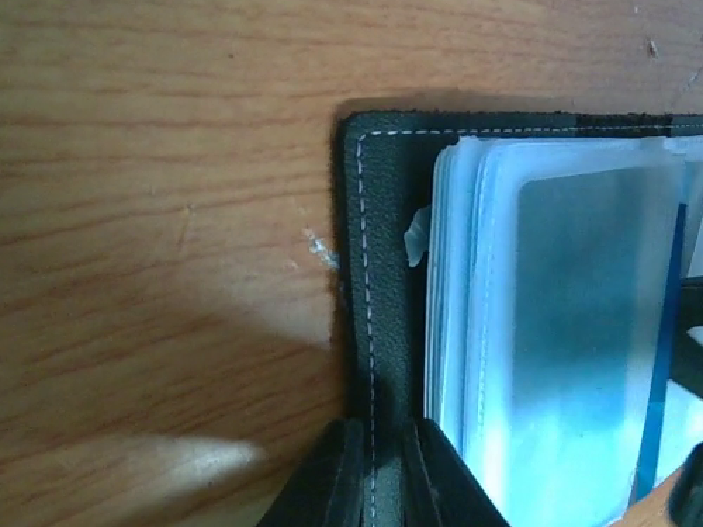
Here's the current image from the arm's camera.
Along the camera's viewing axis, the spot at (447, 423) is 9.6 centimeters out.
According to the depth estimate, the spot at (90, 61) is 6.6 centimeters from the camera.
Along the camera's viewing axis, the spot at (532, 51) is 11.0 centimeters out.
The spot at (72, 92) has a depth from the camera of 6.6 centimeters.
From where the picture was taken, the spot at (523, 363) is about 10.1 centimeters away.
